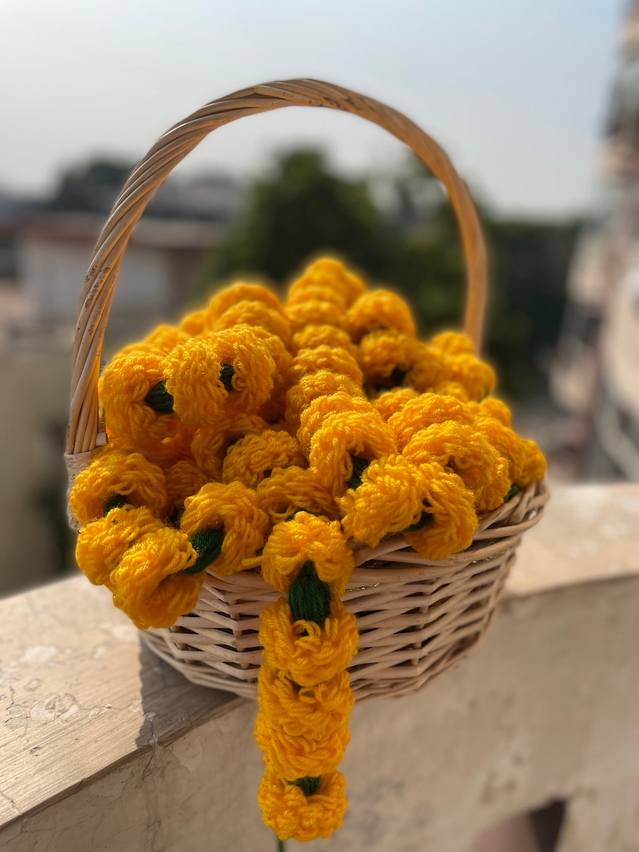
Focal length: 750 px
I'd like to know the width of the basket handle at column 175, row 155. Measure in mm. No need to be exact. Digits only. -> 185
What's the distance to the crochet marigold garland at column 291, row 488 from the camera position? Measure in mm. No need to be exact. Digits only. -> 330
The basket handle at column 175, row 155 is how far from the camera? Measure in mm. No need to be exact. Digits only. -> 358
